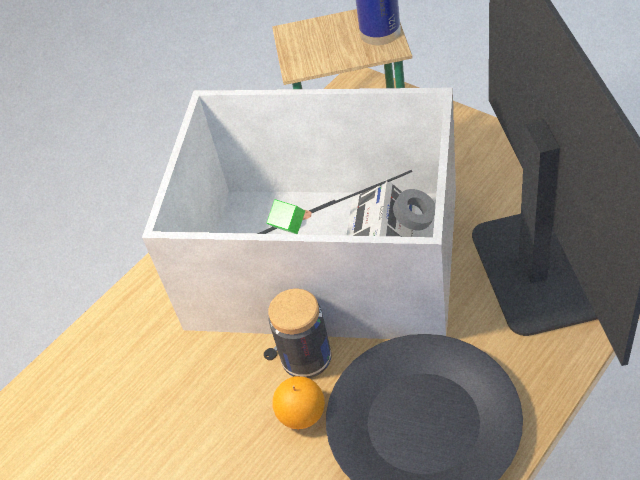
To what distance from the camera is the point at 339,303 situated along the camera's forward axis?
1244mm

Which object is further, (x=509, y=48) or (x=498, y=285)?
(x=498, y=285)

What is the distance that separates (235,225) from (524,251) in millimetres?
478

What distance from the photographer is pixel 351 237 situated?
1.141 meters

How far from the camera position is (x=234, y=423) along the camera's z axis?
4.067 feet

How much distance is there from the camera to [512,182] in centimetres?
146.1

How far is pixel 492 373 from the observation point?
121.5 centimetres

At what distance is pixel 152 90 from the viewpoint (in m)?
2.970

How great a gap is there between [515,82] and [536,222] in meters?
0.200

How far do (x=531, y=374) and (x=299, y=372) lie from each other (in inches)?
12.72

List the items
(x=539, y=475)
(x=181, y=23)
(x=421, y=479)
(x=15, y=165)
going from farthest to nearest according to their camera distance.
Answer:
(x=181, y=23) → (x=15, y=165) → (x=539, y=475) → (x=421, y=479)

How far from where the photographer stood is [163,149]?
2.771m

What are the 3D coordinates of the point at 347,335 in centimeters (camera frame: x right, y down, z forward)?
(4.1, 14.1, 130.3)

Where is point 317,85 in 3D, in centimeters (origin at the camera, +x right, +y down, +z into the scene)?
(-0.8, -50.1, 286.9)

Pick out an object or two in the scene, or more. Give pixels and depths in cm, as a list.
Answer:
- cube (286, 216): 126.7 cm

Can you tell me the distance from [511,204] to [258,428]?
1.792 feet

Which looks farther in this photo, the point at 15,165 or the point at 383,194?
the point at 15,165

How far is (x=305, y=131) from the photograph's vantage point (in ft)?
4.585
